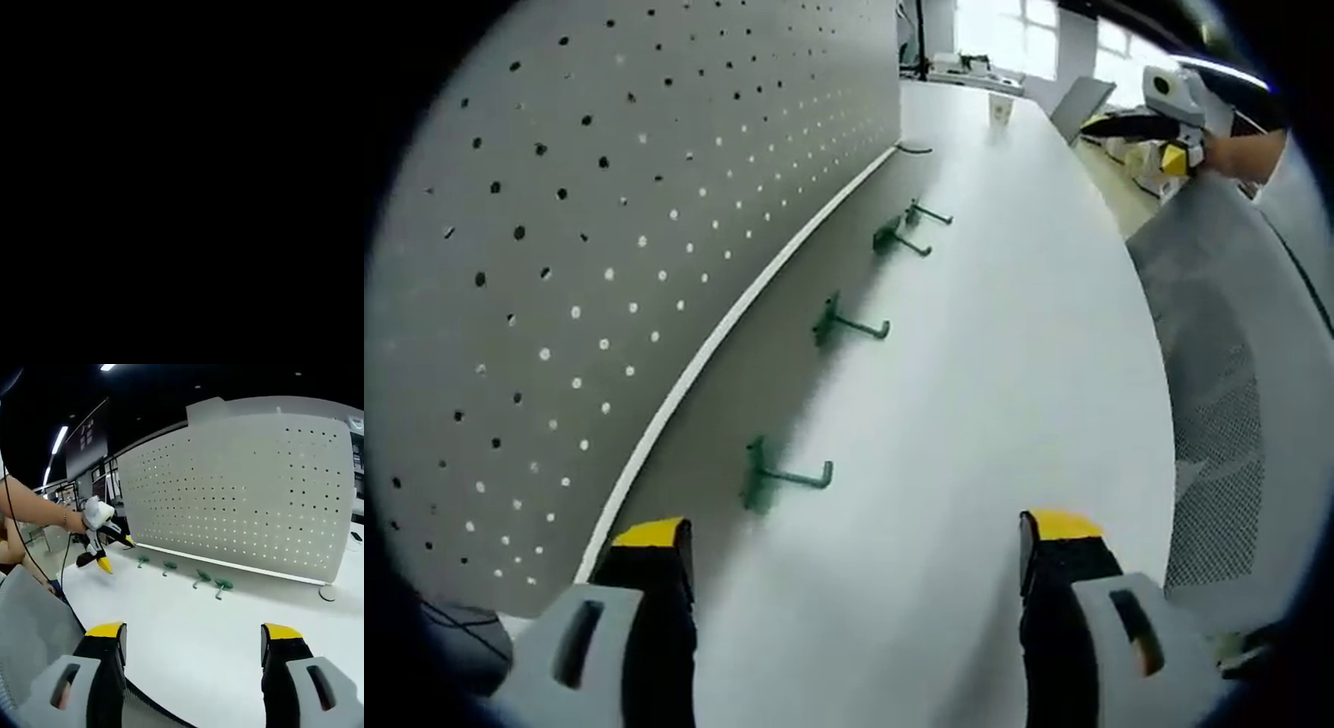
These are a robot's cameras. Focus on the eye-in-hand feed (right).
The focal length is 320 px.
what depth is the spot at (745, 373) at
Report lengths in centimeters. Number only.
20.6

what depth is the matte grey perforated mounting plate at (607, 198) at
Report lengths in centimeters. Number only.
10.1

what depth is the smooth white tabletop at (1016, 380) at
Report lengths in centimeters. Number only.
18.8

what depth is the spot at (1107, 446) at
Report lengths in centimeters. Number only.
15.5

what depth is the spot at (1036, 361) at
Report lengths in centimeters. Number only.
19.3

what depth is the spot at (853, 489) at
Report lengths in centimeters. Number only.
16.0

